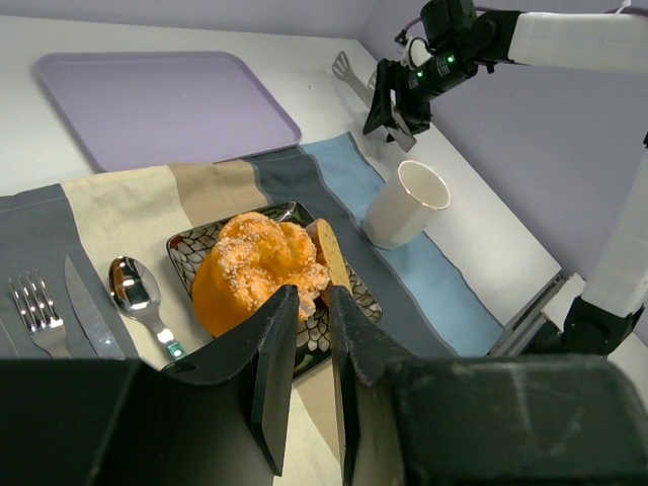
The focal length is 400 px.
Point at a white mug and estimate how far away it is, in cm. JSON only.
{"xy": [403, 208], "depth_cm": 49.9}
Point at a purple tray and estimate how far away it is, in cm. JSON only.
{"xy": [138, 110], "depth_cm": 51.1}
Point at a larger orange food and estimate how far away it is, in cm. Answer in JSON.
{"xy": [259, 253], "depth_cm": 36.6}
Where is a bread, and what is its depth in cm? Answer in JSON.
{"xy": [320, 232], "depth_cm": 43.8}
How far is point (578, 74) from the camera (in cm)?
68.2
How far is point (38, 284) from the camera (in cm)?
34.3
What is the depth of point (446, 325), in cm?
53.8
